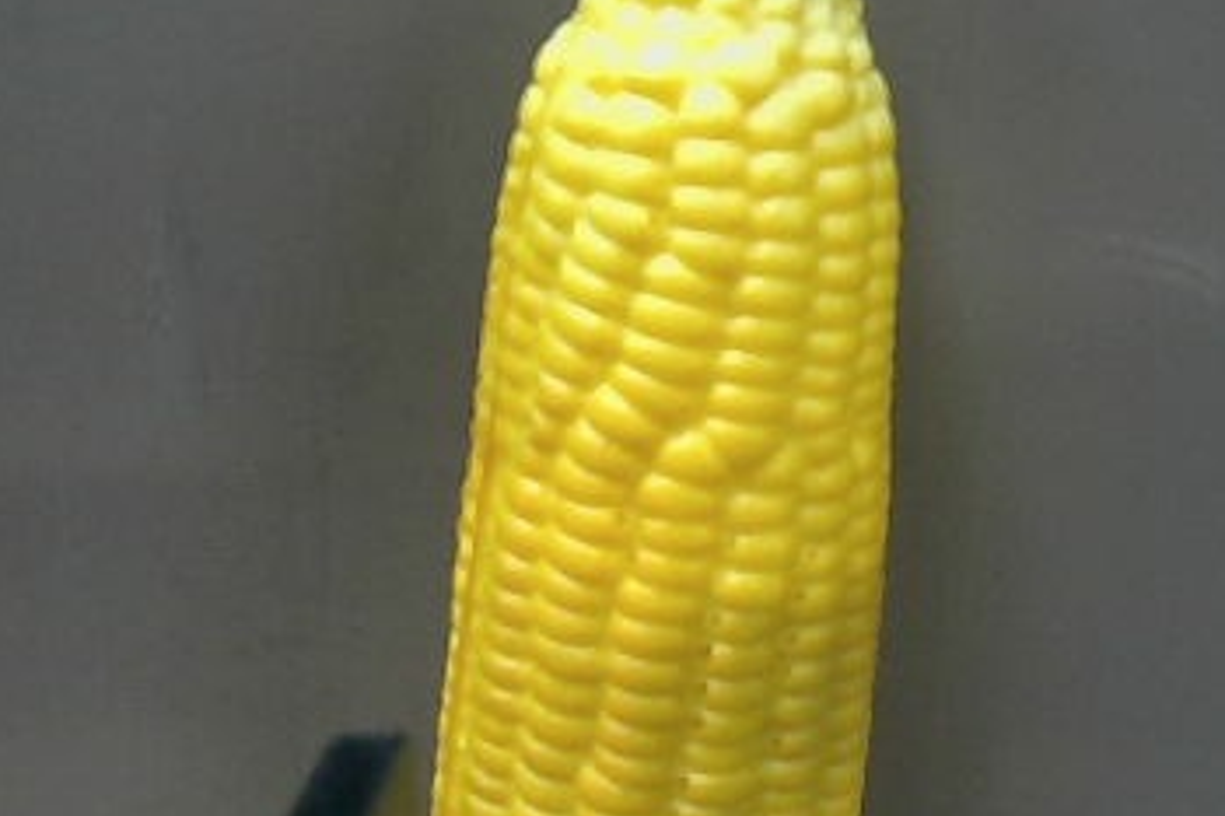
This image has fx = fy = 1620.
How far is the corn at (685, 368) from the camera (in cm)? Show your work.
Real size ≈ 4.2 cm
Edges: (479, 349), (891, 388)
Size in the image = √((891 − 479)² + (388 − 349)²) = 414 px
Distance from the camera = focal length × real size ÷ size in the image = 1620 × 4.2 ÷ 414 = 16.4 cm
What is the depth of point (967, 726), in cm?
21.6
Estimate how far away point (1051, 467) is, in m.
0.205
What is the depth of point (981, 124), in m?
0.192
